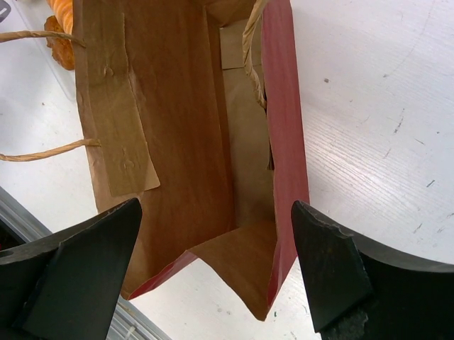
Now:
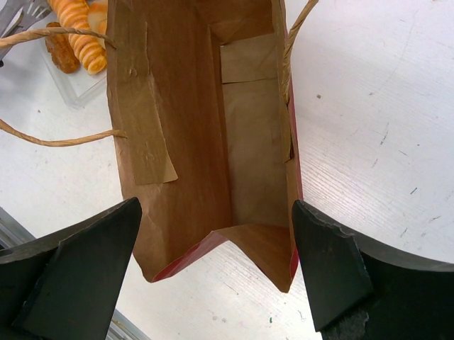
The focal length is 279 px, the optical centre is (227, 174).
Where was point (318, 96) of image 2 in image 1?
[326, 80]
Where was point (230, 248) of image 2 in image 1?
hidden
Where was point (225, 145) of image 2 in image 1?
[226, 136]
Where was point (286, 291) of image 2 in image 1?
[263, 319]
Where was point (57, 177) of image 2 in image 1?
[64, 170]
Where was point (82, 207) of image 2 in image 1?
[89, 200]
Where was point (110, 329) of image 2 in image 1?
[120, 317]
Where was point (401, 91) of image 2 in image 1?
[421, 71]
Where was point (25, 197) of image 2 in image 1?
[36, 190]
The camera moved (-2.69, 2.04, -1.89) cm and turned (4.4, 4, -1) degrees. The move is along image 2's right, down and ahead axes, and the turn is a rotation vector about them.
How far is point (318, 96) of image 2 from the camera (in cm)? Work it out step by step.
In image 1: (326, 80)
Lens distortion: small
Corrected for the turn = (326, 80) rotated by (-4.4, -4, 1) degrees = (304, 107)
Shift in x = 304 − 318 = -14 px
Pixels from centre = 304 − 227 = 77 px
Depth = (focal length × move right − pixels from centre × move ahead) ÷ shift = (279 × (-2.69) − 77 × (-1.89)) ÷ (-14) = (-750.51 − (-145.53)) ÷ (-14) = -604.98 ÷ (-14) = 43.2 cm
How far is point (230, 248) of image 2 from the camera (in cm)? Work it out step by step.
In image 1: hidden, so can't triangulate
Depth ≈ 44.4 cm
